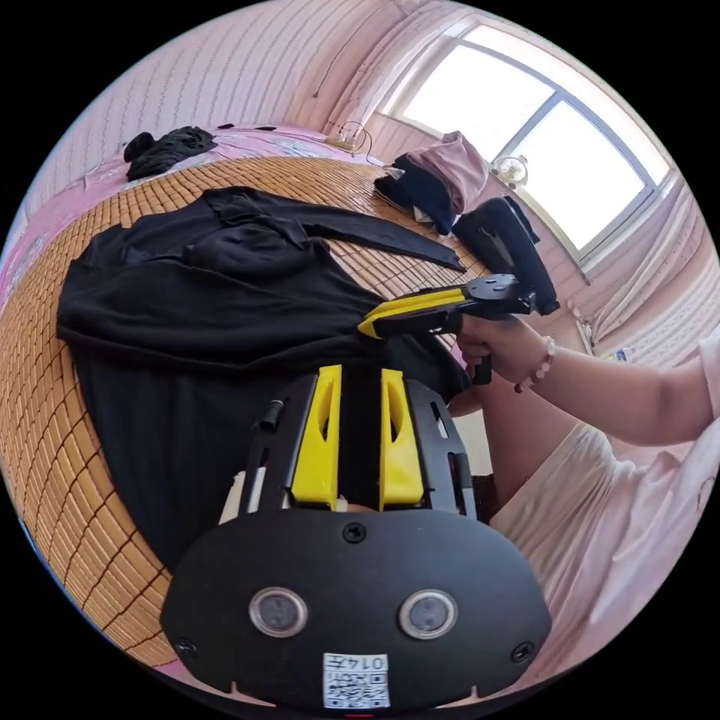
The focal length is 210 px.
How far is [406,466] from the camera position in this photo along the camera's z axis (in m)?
0.069

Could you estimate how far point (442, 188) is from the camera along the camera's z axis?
43.3 cm

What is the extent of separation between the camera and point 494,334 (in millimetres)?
170

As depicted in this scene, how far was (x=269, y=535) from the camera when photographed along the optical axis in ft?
0.140

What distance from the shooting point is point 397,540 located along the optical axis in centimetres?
4.3

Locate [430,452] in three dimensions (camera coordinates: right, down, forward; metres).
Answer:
(0.026, 0.032, 0.074)

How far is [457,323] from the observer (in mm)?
173

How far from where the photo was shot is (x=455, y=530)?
44mm

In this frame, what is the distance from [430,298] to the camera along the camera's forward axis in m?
0.186

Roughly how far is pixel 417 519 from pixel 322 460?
0.038 metres

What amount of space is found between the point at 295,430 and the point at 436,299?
0.168 meters

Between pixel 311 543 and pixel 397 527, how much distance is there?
2.3 centimetres

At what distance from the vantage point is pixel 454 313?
0.167 m

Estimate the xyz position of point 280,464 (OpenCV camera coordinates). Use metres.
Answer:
(-0.029, 0.034, 0.067)

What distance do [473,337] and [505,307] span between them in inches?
1.60

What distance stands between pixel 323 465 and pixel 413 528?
0.037 meters

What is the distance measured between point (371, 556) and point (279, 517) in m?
0.027

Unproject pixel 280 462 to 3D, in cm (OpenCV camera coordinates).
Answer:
(-2.9, 3.4, 6.8)
